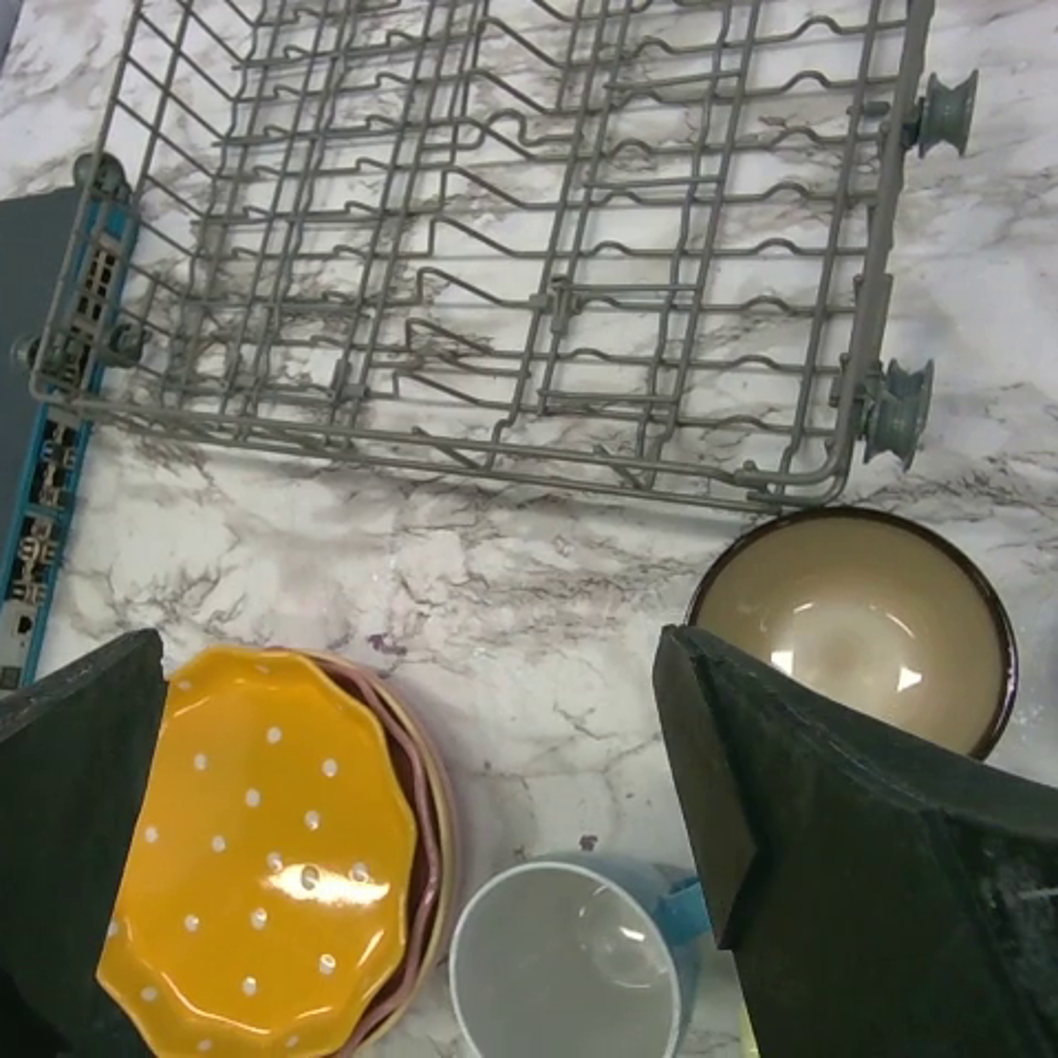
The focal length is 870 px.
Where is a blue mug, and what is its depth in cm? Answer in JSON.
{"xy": [576, 964], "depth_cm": 37.2}
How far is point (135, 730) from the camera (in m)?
0.135
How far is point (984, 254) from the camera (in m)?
0.374
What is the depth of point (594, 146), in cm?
46.3
